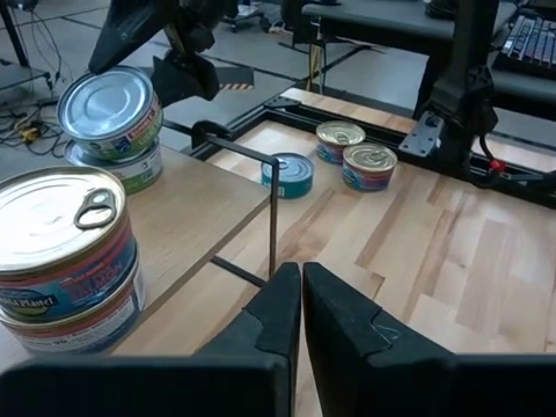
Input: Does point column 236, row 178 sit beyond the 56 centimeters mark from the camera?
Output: No
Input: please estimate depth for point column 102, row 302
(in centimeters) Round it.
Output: 20 centimeters, roughly.
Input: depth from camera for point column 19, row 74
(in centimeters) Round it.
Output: About 285 centimeters from the camera.
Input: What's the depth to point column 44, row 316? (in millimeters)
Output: Close to 184 millimeters.
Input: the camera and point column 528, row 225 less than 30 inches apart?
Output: Yes
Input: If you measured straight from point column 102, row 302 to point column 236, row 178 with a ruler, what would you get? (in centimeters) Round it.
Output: About 19 centimeters, straight-line.
